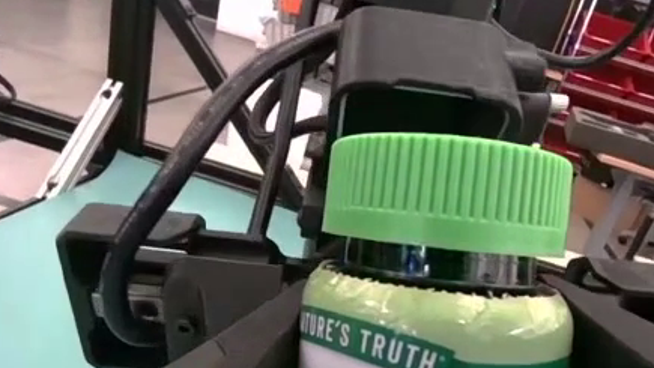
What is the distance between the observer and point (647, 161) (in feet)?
6.45

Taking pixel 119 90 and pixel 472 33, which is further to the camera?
pixel 119 90

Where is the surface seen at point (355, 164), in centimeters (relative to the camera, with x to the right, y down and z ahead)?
(0.5, -0.3, 8.1)

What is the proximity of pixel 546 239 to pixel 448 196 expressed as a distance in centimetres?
1.8

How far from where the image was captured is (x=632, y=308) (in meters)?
0.12

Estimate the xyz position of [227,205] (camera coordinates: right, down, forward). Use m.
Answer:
(-0.110, 0.025, 0.567)

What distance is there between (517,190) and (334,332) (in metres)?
0.04

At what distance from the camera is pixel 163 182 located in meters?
0.12

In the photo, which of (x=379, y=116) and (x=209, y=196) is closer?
(x=379, y=116)

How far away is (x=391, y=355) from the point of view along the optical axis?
2.61 inches

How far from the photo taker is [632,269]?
132 millimetres

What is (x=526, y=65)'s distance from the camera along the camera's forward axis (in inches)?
4.83

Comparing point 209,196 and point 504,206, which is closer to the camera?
point 504,206

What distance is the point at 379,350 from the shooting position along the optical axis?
67 mm

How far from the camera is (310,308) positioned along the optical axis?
0.08 m

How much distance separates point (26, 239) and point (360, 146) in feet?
1.46

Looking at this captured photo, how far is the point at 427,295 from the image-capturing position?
0.224 feet

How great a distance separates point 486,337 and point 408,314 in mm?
11

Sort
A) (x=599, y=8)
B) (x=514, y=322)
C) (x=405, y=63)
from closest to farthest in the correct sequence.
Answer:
(x=514, y=322) → (x=405, y=63) → (x=599, y=8)

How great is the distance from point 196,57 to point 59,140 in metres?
0.21

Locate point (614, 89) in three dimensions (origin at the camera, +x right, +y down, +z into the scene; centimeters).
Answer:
(233.2, -77.3, 375.8)

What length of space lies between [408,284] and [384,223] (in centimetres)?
1.0

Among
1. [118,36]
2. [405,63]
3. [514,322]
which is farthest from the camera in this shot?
[118,36]
